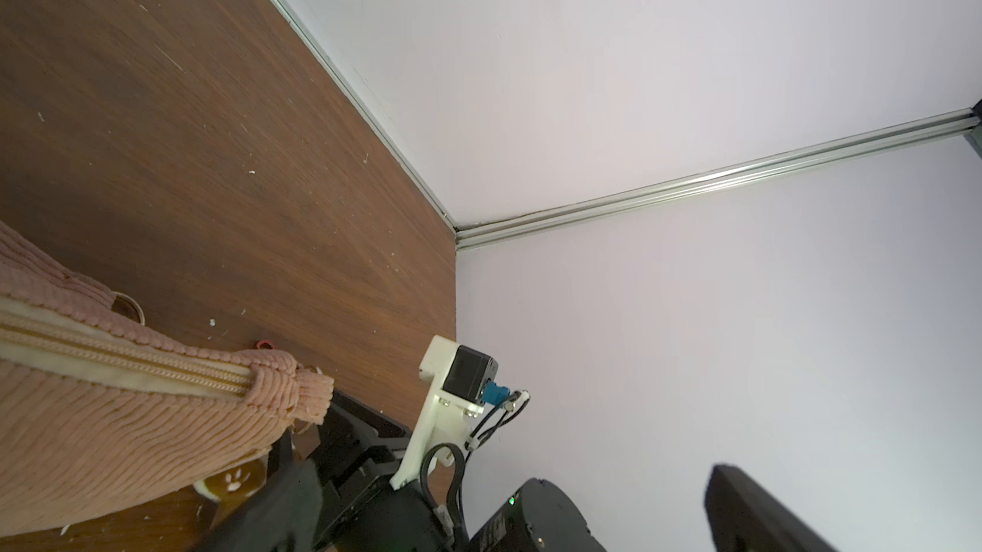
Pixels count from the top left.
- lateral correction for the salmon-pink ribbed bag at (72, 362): 15.4 centimetres to the left
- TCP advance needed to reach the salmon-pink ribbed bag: 4.3 centimetres
